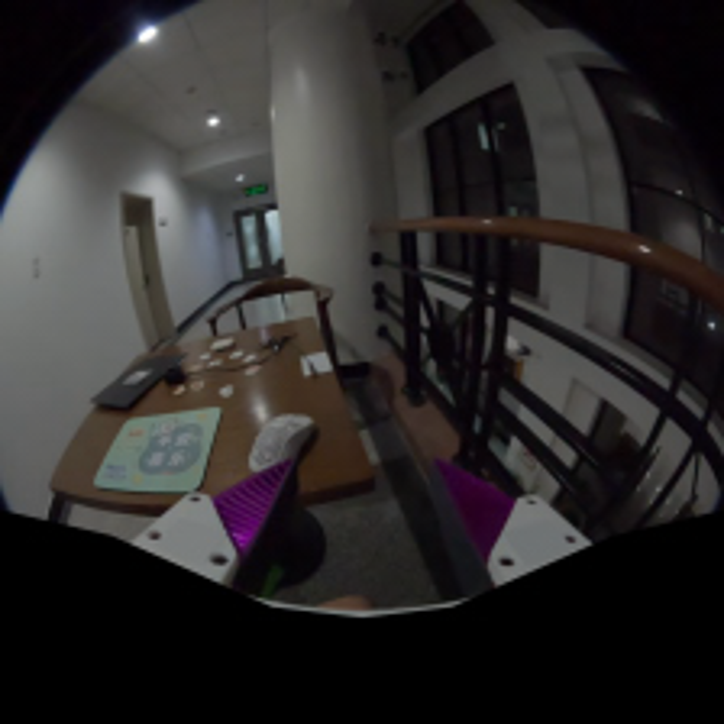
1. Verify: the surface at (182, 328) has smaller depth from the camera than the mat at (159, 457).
nope
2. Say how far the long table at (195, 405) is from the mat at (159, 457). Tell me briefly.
Somewhere around 0.16 meters.
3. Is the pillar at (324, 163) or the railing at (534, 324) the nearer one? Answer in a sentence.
Pretty sure it's the railing.
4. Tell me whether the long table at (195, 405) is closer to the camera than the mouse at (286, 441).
nope
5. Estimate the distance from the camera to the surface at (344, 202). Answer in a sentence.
The camera is 1.52 meters from the surface at (344, 202).
